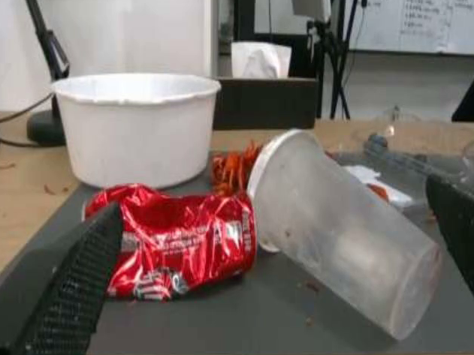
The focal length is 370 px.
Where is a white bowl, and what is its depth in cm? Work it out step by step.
Pixel: (135, 126)
Edges: (64, 130), (211, 130)
Span in the image = 211 − 64 = 147 px
True span ≈ 18.0 cm
Depth = focal length × true span / span in the image = 370 × 18.0 / 147 = 45.3 cm
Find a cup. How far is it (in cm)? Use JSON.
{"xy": [318, 215], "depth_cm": 27.0}
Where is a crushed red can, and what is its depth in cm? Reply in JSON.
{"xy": [188, 242], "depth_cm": 28.3}
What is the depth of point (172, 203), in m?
0.290
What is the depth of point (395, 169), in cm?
52.8
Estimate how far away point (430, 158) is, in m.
0.562
